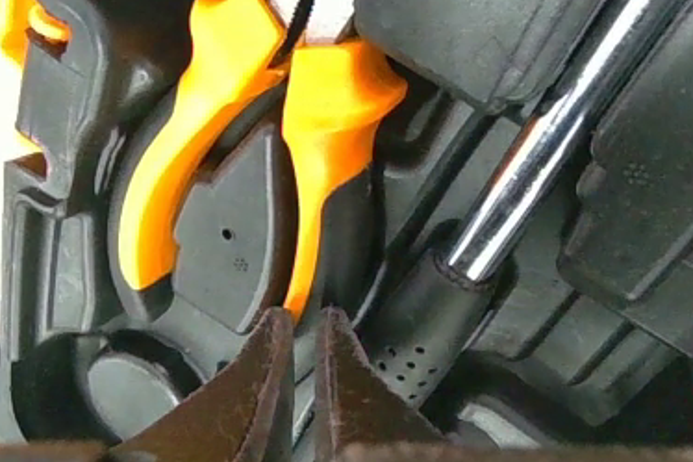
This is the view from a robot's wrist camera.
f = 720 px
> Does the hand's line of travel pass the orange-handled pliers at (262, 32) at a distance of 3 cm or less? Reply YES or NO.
NO
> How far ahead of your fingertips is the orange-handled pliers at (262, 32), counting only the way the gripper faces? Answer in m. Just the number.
0.017
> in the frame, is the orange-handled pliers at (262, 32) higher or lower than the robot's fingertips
higher
